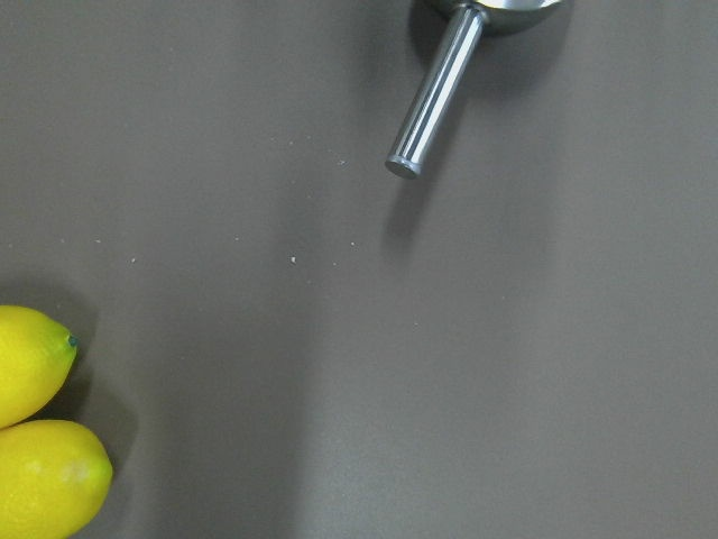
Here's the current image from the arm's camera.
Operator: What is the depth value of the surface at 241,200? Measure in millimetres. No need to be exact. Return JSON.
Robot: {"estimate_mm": 318}
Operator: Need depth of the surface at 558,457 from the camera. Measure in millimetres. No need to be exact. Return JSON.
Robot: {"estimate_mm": 311}
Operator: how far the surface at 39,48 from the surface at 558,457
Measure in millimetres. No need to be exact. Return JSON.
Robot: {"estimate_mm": 406}
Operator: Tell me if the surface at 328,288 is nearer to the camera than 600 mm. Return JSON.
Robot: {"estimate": true}
